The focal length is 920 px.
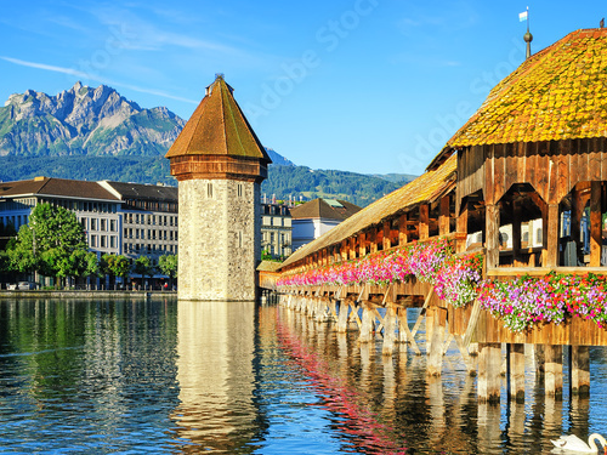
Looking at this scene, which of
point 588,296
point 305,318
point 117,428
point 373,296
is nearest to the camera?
point 588,296

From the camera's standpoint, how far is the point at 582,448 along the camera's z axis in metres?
14.7

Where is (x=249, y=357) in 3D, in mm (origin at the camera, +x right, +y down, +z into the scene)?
(-2069, 5021, 35738)

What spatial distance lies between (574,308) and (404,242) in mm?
13541

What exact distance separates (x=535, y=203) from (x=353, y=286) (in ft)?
54.2

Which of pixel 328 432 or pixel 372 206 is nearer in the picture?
pixel 328 432

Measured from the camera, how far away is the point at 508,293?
16646 mm

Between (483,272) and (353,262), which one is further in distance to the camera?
(353,262)

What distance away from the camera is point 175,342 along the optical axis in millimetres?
43571

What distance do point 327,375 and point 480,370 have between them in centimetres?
1001

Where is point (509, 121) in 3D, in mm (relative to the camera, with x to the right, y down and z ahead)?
(3762, -1929, 16810)

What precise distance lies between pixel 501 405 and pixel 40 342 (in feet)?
91.1

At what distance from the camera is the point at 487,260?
17.4 metres

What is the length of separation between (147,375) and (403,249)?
30.1 feet

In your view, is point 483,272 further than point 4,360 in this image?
No

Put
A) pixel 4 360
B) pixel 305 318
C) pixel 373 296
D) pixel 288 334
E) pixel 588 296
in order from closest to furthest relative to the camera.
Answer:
pixel 588 296 → pixel 4 360 → pixel 373 296 → pixel 288 334 → pixel 305 318

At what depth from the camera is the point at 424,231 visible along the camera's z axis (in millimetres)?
25692

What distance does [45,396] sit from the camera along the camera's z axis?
2403cm

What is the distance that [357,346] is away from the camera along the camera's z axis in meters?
40.8

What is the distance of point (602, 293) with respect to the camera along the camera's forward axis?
51.3ft

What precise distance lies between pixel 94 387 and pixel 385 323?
11.9 metres

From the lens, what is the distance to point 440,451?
15476 mm

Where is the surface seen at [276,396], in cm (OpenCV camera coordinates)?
(-70, 438, 2388)
